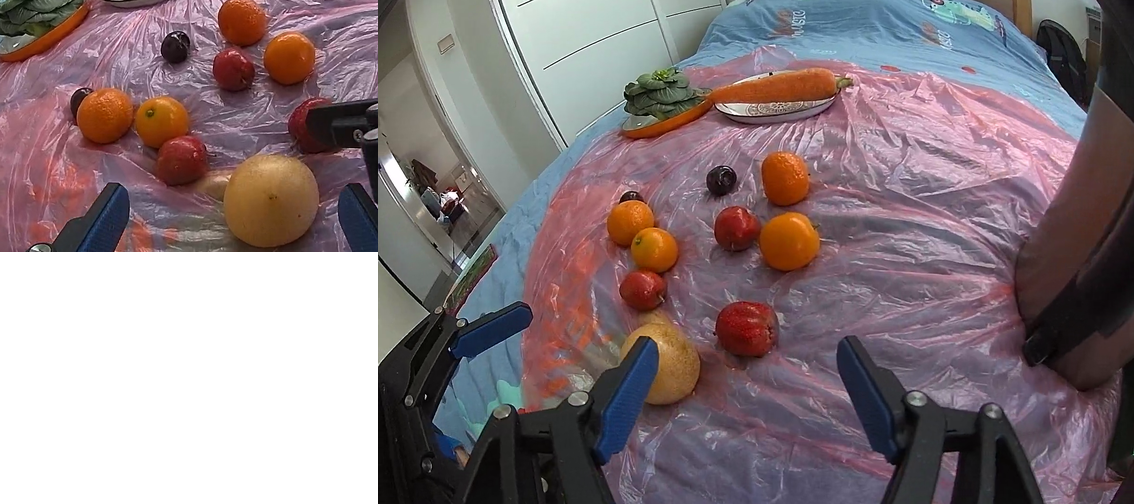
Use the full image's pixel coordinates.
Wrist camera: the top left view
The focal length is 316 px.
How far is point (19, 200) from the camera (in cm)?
18.6
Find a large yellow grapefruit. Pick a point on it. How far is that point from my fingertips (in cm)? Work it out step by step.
Where the fingertips would meet: pixel (230, 185), depth ≈ 13.1 cm
Large yellow grapefruit: pixel (272, 200), depth ≈ 14.4 cm
Ahead = object depth − fingertip depth = 14.4 − 13.1 = 1.3 cm
Right of the fingertips ≈ 2.0 cm
Down from the fingertips ≈ 1.2 cm
Distance = √(ahead² + right² + down²) = √(1.3² + 2.0² + 1.2²) = 2.7 cm
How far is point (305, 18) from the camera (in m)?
0.287
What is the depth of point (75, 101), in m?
0.246
